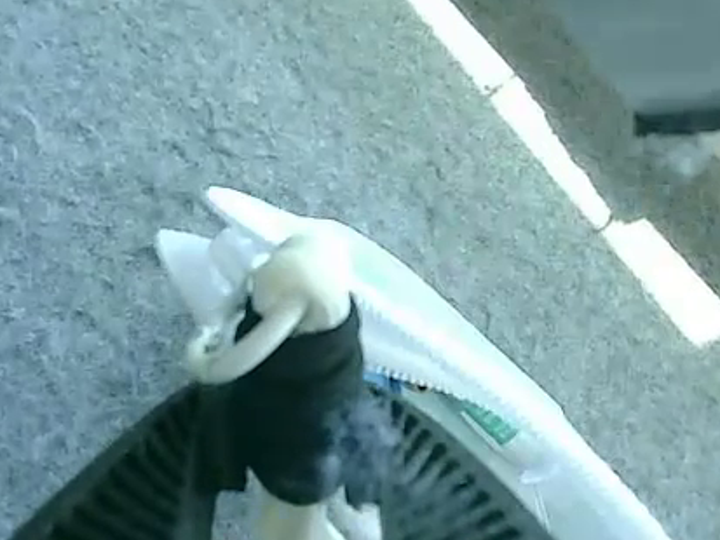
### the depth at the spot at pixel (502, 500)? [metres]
0.092

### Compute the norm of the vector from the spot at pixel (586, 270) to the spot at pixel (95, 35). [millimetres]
261

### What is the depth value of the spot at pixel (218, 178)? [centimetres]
33.0

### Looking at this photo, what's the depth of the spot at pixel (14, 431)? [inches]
9.9

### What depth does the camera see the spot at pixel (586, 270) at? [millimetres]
404

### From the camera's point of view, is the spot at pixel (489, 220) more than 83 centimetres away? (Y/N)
N.

